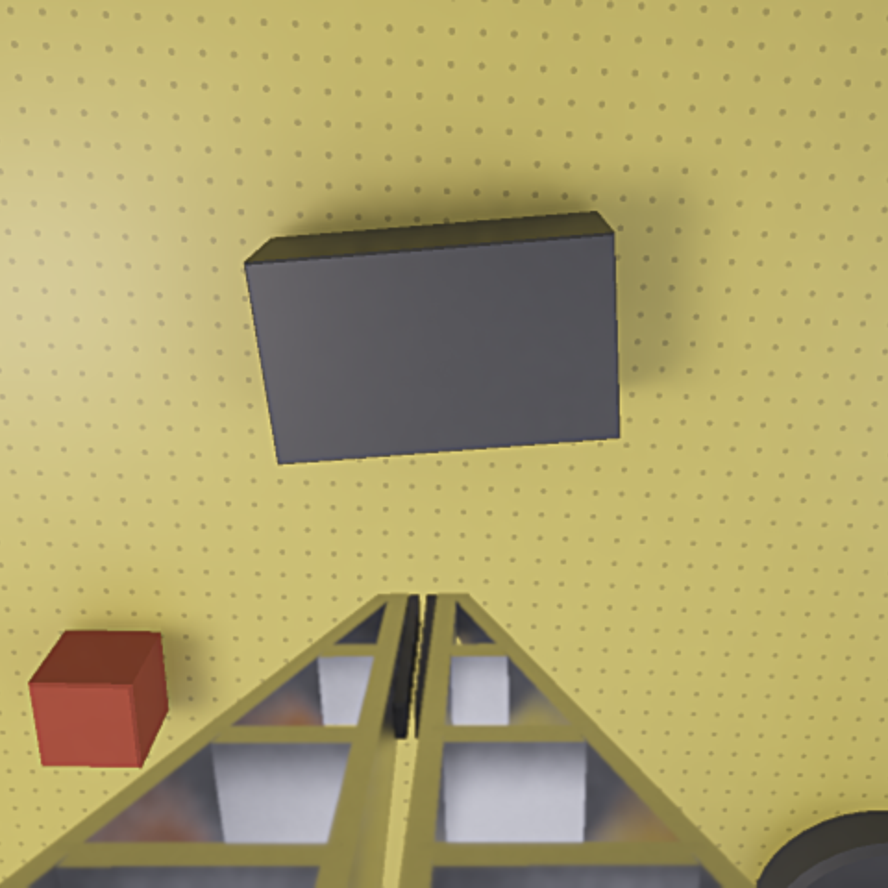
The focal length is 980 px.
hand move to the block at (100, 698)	left by 118 millimetres, down by 125 millimetres, forward by 145 millimetres
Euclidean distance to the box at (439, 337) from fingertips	143 millimetres
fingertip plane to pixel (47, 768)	178 millimetres
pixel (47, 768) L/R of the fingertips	left
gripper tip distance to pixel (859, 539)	246 millimetres
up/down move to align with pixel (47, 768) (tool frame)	down by 182 millimetres
